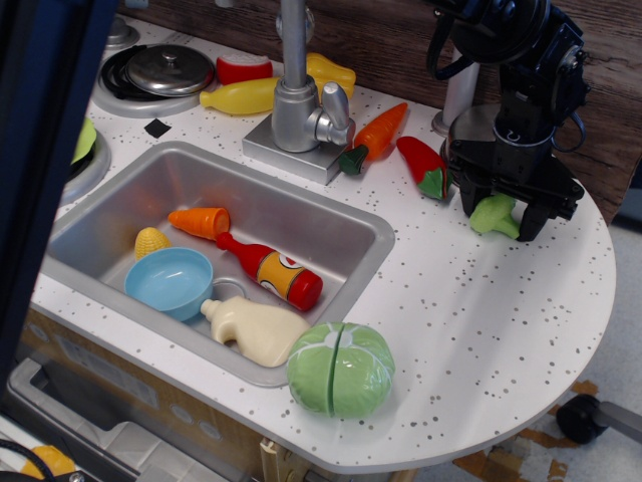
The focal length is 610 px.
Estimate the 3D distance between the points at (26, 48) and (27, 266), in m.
0.058
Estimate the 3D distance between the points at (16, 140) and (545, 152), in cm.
39.1
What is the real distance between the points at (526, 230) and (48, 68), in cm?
40.6
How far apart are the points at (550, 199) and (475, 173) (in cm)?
5.8
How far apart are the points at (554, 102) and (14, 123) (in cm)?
32.3
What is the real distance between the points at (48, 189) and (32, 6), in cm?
4.5
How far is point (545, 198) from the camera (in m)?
0.450
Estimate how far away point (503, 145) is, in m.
0.428
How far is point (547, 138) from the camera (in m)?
0.407
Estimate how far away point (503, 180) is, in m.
0.450
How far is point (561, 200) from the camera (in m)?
0.454
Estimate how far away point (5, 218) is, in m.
0.149
